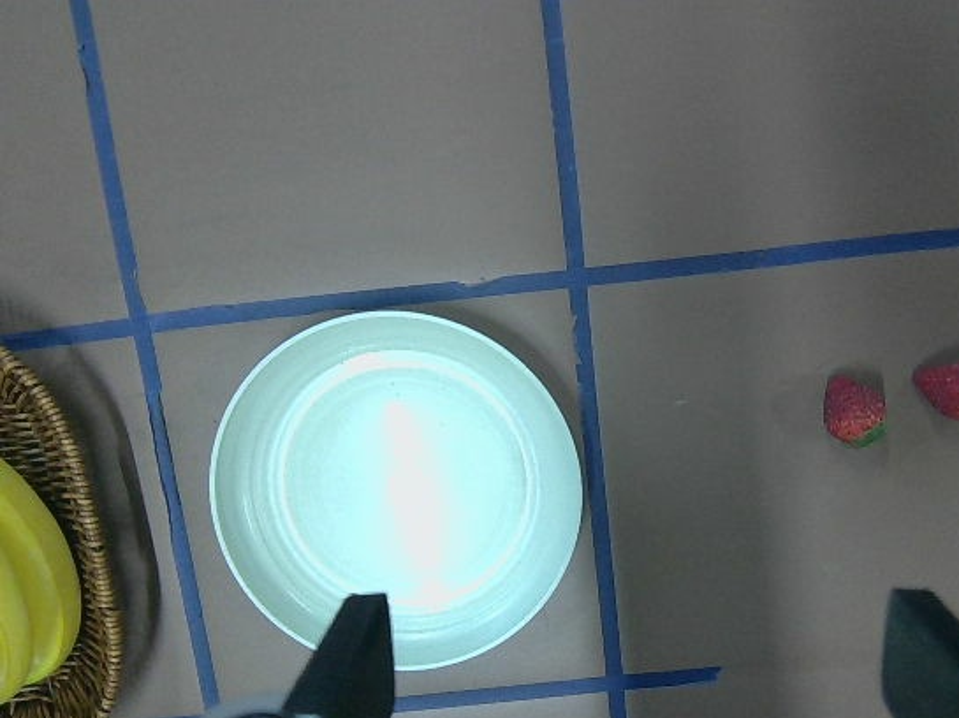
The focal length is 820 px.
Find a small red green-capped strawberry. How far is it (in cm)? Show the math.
Location: (854, 407)
Edge pixels: (854, 380), (854, 446)
Apparent size = 446 − 380 = 66 px
Physical size ≈ 3.6 cm
Depth = focal length × physical size ÷ apparent size = 820 × 3.6 ÷ 66 = 44.7 cm
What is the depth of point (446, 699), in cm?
48.7
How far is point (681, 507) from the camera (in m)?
0.47
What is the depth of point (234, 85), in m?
0.42
